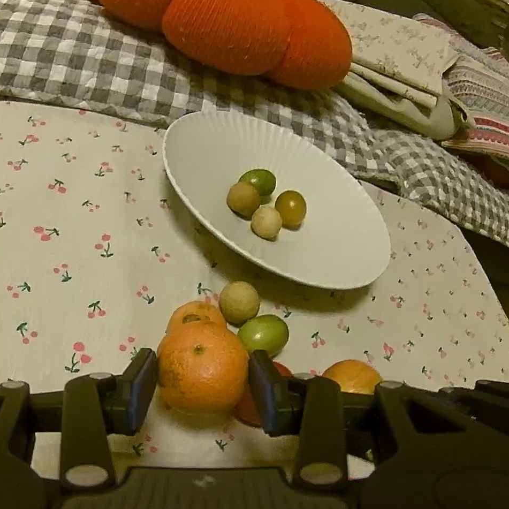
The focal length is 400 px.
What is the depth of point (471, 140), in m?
0.56
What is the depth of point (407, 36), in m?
0.57
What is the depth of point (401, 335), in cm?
30.6
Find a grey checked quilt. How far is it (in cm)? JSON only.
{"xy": [16, 31], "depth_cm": 30.6}
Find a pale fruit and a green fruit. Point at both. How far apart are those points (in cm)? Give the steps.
Pale fruit: pixel (240, 299), depth ≈ 24.5 cm
Green fruit: pixel (266, 333), depth ≈ 23.2 cm
Offset across the image ≈ 2.4 cm
Depth offset = 24.5 − 23.2 = 1.3 cm
Total distance = √(offset across the image² + depth offset²) = √(2.4² + 1.3²) = 2.7 cm
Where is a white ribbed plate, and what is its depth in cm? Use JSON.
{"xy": [341, 246], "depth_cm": 32.4}
